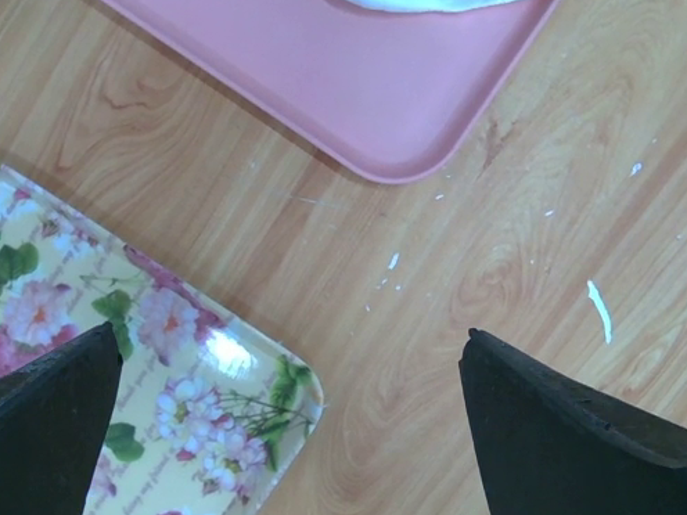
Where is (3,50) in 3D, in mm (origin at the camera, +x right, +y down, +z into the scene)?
(-164, -100, 276)

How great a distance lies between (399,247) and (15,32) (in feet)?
0.697

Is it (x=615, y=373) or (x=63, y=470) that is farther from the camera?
(x=615, y=373)

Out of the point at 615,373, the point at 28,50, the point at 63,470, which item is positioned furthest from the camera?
the point at 615,373

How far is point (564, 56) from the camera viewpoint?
0.295 meters

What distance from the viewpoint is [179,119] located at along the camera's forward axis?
0.285 metres

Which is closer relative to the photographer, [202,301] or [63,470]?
[63,470]

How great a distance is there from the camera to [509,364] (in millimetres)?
121

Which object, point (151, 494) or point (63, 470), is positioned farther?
point (151, 494)

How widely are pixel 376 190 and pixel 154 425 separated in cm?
16.2

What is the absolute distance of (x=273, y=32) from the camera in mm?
283

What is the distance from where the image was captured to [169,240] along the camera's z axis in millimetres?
290

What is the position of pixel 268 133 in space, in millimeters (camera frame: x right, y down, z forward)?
(-37, -60, 289)

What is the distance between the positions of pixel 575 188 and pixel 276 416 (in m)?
0.185

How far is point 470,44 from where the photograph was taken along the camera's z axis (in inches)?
11.41

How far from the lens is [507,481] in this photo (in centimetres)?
11.9

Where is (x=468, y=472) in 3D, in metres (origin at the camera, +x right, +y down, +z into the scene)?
(0.064, 0.111, 0.312)

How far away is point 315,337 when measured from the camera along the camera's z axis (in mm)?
300

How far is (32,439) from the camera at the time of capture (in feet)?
0.308

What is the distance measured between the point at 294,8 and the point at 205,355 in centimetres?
17.2

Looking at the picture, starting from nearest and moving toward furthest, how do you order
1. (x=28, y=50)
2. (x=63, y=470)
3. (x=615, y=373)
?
(x=63, y=470)
(x=28, y=50)
(x=615, y=373)

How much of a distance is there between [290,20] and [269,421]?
0.196 meters

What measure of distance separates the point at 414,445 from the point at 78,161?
0.221 m
